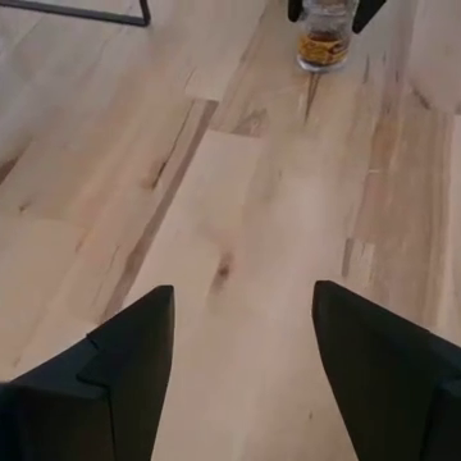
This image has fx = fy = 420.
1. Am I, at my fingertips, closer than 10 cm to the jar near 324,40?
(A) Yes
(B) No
B
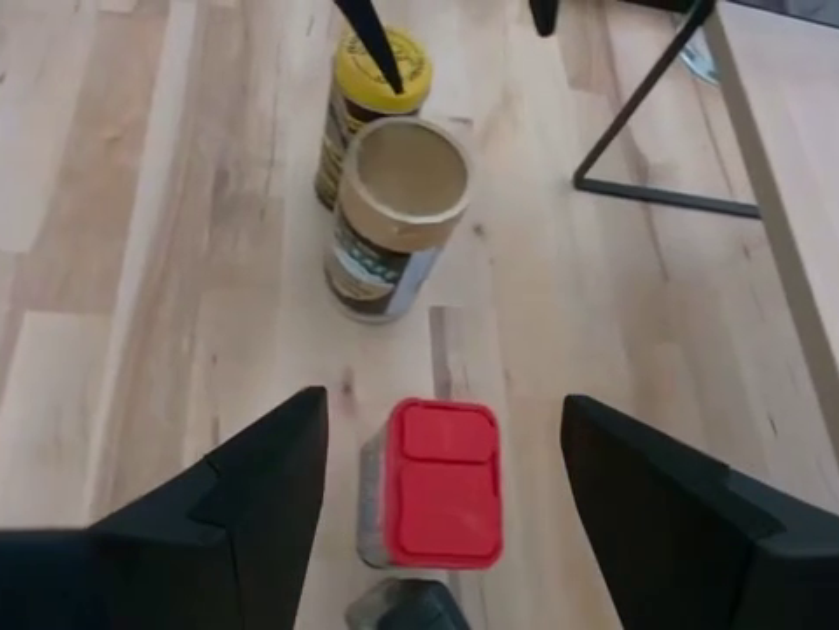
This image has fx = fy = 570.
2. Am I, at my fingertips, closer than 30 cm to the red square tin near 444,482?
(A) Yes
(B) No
A
